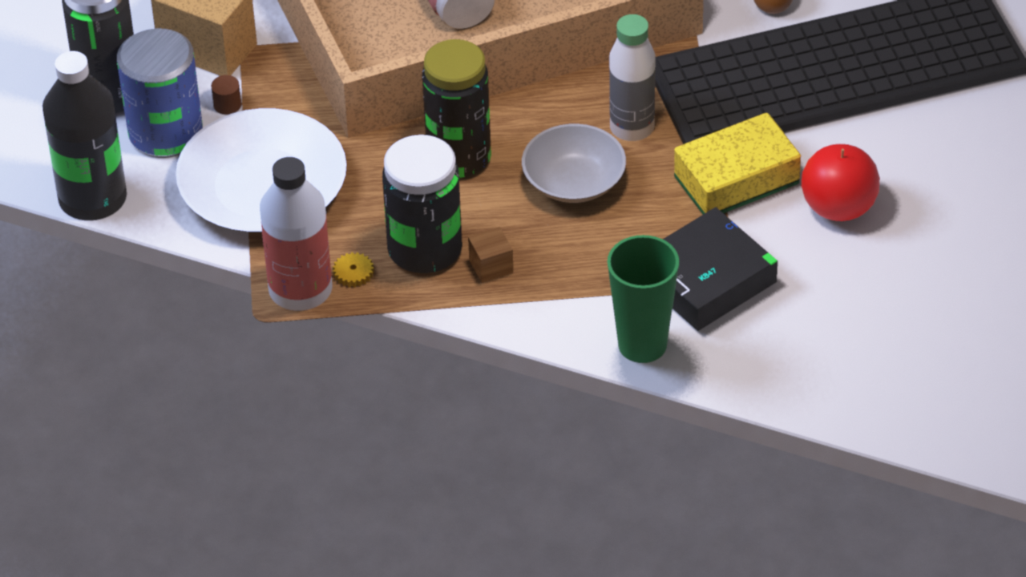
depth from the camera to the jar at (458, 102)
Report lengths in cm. 338 centimetres
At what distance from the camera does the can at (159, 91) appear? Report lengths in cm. 342 centimetres
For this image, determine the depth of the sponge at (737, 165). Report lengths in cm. 341 centimetres
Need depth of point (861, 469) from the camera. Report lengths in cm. 323 centimetres
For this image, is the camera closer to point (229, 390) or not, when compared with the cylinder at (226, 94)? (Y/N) N
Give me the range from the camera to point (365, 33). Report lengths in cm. 359 centimetres
